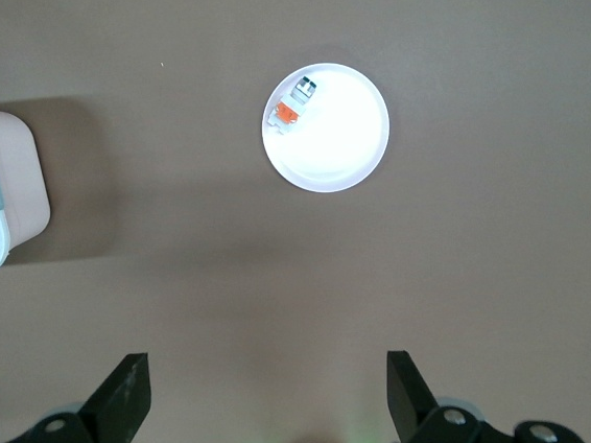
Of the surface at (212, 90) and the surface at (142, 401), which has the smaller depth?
the surface at (142, 401)

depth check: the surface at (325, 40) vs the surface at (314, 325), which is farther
the surface at (314, 325)

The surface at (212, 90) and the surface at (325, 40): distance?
approx. 18.0 cm

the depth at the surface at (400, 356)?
approx. 14.1 cm

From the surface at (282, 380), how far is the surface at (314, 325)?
approx. 12.1 cm

